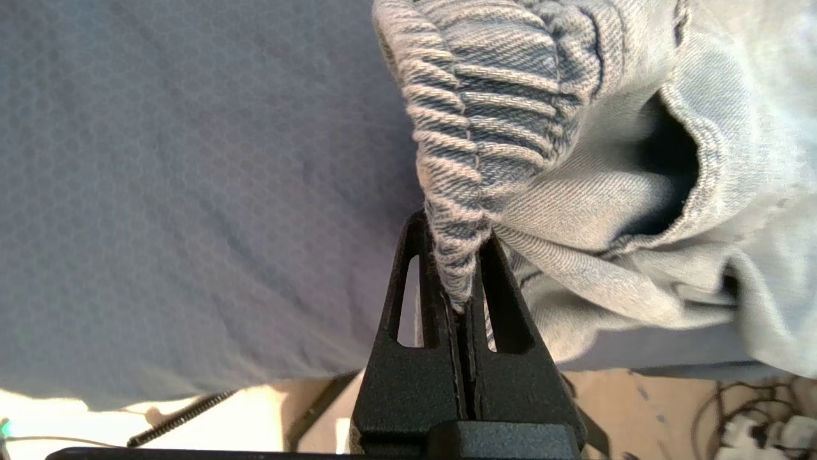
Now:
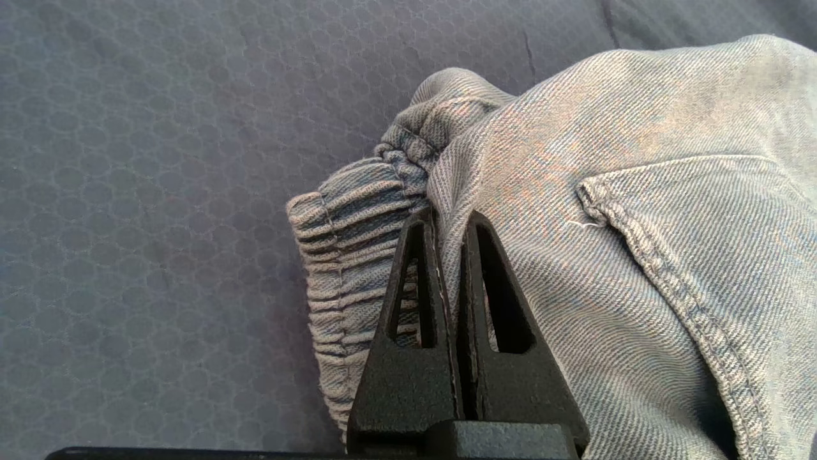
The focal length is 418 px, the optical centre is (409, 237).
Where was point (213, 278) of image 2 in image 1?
[287, 78]
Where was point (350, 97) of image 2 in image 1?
out of view
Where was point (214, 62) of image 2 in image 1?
out of view
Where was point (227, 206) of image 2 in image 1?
[301, 37]
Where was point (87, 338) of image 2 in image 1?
[215, 94]
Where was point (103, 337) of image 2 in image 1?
[223, 96]
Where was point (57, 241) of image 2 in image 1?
[205, 35]
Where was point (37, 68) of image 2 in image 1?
out of view
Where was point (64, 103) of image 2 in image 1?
out of view
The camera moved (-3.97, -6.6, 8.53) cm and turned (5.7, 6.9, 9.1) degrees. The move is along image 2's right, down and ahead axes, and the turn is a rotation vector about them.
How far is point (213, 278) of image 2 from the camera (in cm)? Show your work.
Same point in image 1: (287, 78)
Lens distortion: small
With the camera's turn undone = (287, 78) rotated by (-5.7, -6.9, -9.1) degrees = (214, 143)
Parallax in y = 143 - 278 = -135 px
Pixels from centre = 143 - 237 = -94 px
Depth = (focal length * move down - pixels from centre * move ahead) / parallax = (418 * (-6.6) - (-94) * 8.53) / (-135) = (-2758.8 - (-801.82)) / (-135) = -1956.98 / (-135) = 14.5 cm
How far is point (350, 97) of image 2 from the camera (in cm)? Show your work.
Same point in image 1: out of view, so can't triangulate
Depth by eye ≈ 17.8 cm
